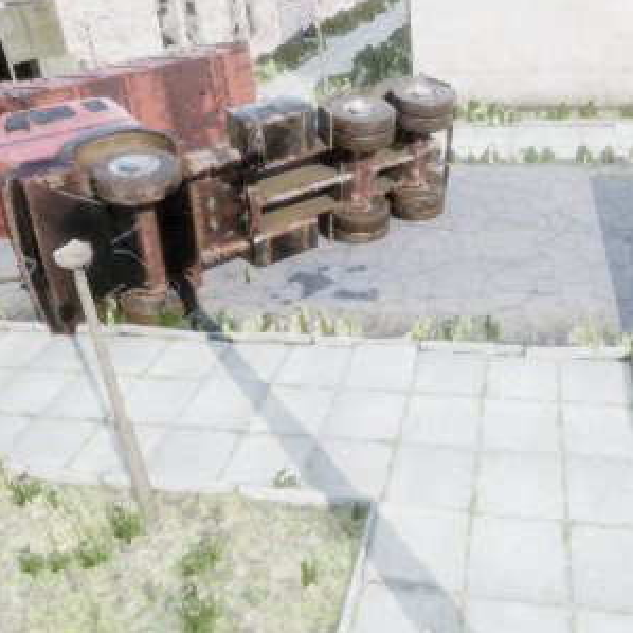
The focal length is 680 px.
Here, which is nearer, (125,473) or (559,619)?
(559,619)

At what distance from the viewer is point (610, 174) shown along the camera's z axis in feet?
50.4

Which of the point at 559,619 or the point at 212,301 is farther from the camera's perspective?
the point at 212,301

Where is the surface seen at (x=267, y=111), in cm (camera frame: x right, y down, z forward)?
(-80, -362, 1169)

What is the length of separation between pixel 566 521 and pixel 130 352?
276 inches

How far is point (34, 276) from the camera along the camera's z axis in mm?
11106

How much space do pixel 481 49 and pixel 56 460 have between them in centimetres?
1722

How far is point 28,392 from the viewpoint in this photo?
34.7 ft

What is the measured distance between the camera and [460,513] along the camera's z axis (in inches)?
294

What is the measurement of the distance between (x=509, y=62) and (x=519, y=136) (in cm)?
325

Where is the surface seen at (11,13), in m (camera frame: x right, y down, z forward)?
(-10.13, -10.32, 23.39)

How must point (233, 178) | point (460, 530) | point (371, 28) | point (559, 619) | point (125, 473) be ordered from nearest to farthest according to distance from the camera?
point (559, 619) → point (460, 530) → point (125, 473) → point (233, 178) → point (371, 28)

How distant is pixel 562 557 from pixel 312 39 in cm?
3612

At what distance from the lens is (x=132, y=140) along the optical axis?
1139 centimetres

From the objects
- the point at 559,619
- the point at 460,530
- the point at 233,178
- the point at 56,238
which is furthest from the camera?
the point at 233,178

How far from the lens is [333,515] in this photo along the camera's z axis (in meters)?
7.74

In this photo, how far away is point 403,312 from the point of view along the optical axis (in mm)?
11171

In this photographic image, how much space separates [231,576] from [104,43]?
2293 centimetres

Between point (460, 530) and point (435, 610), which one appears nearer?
point (435, 610)

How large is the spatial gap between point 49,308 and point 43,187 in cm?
220

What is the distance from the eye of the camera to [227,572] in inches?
289

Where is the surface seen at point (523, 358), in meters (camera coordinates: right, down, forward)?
(3.05, 0.59, 9.65)

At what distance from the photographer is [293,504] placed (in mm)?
7965
